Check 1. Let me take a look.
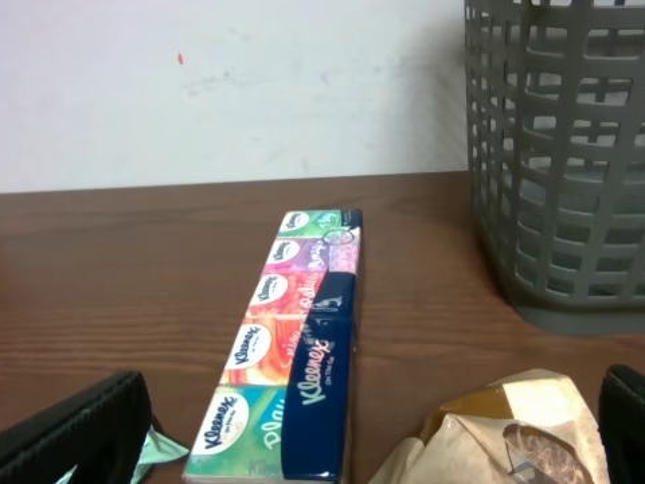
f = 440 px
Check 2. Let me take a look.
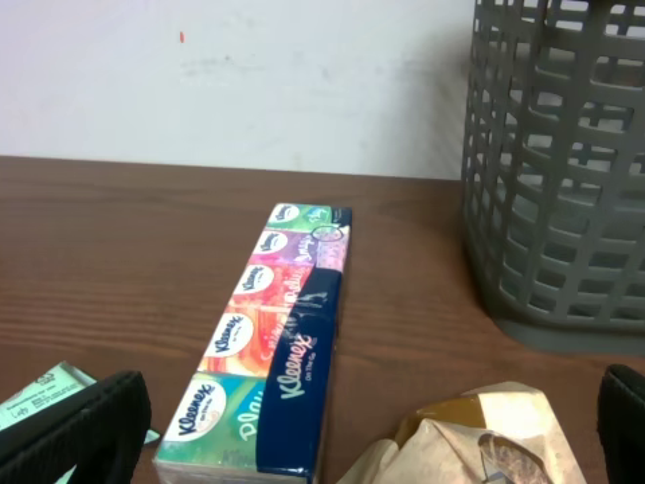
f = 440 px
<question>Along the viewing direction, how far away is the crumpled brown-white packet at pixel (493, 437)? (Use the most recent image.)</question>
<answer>about 21.4 cm</answer>
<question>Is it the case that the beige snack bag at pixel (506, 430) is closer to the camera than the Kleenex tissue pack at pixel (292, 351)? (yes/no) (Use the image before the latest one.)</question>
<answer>yes</answer>
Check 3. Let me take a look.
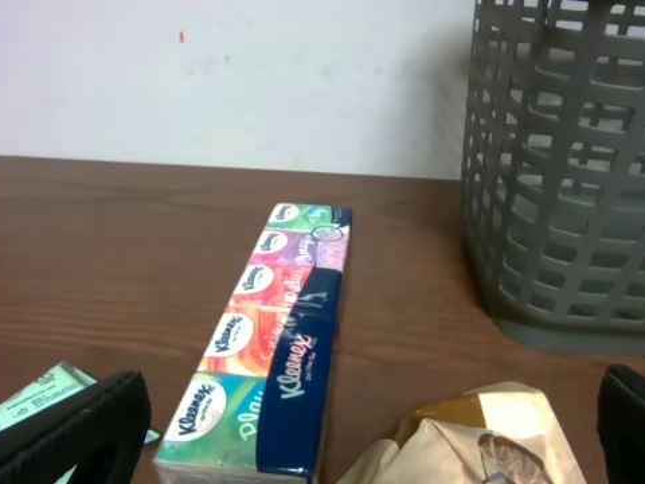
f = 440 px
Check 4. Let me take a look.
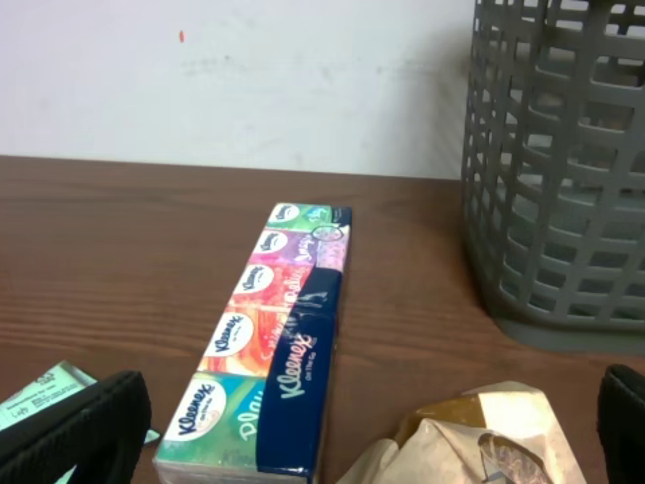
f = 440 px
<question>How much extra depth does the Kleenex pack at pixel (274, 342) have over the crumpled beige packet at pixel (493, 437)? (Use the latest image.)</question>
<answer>about 4.9 cm</answer>
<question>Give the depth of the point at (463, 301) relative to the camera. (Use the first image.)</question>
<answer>about 36.8 cm</answer>
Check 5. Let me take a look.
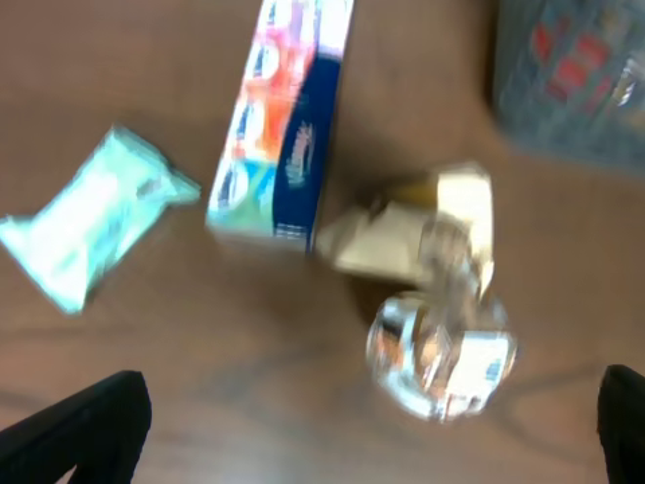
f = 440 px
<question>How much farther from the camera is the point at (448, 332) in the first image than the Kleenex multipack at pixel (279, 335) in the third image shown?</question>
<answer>7.2 cm</answer>
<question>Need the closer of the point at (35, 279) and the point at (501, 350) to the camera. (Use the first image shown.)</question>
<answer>the point at (501, 350)</answer>
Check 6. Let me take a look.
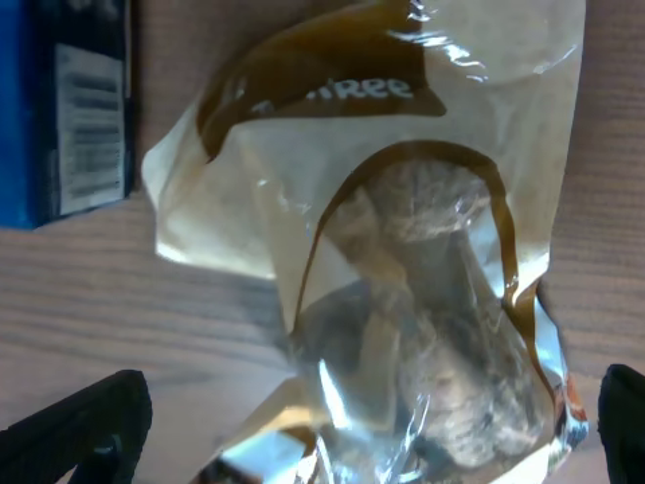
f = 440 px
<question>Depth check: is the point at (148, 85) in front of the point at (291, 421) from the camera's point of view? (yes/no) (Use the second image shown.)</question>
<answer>no</answer>
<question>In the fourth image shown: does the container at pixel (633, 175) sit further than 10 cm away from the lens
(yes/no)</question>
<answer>yes</answer>
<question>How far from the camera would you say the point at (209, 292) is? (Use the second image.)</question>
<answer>about 39.0 cm</answer>
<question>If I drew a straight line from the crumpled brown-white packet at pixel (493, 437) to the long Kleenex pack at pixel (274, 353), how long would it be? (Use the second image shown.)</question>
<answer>about 12.6 cm</answer>
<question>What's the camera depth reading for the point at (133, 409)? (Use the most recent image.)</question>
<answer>about 9.2 cm</answer>
